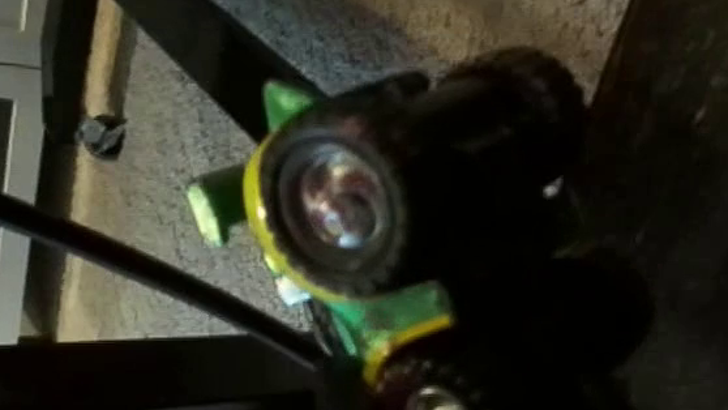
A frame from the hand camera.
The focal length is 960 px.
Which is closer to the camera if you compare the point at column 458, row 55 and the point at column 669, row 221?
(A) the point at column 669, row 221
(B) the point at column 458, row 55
A
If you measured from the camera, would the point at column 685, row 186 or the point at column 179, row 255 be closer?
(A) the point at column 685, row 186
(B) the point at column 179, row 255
A
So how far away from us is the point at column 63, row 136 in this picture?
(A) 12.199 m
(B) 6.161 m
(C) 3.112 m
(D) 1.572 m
D
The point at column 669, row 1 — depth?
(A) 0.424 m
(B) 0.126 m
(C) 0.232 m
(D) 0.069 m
C
